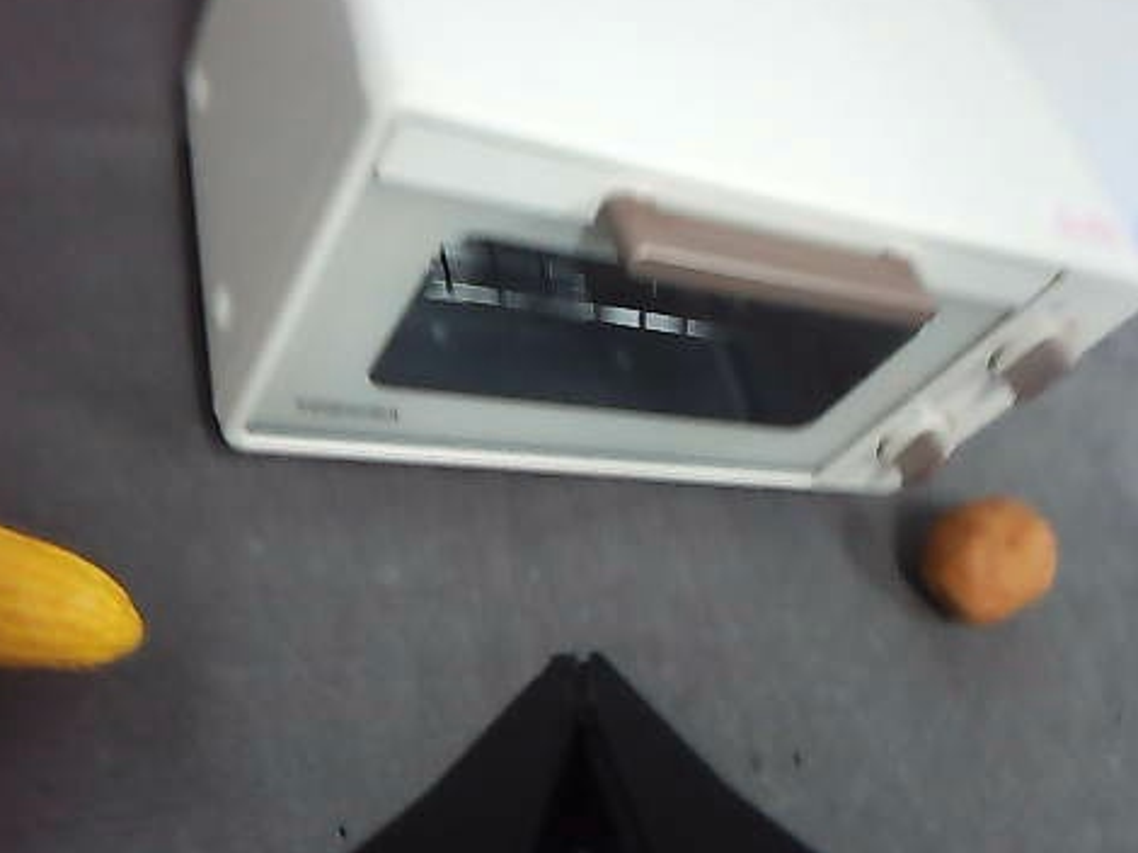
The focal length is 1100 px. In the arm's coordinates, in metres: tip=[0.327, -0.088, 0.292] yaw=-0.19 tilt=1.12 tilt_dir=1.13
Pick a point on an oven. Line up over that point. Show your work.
Oven: at (657, 224)
Spot straight below the gripper: below the picture
Error right in the picture ≈ 0.069 m
Error up in the picture ≈ 0.225 m
Picture right, in the arm's axes = (cos(yaw), sin(yaw)) = (cos(-0.19), sin(-0.19)) = (0.982, -0.189)
Picture up, in the arm's axes = (-sin(yaw), cos(yaw)) = (0.189, 0.982)
Move = error right * picture right + error up * picture up = 0.069 * (0.982, -0.189) + 0.225 * (0.189, 0.982) = (0.110, 0.208) m
Target = tip + move = (0.327, -0.088) + (0.110, 0.208) = (0.437, 0.120) m
Length of the move = sqrt(0.110^2 + 0.208^2) = 0.235 m
Lined up before moving (within 0.02 m)? 0.235 >= 0.02, so no
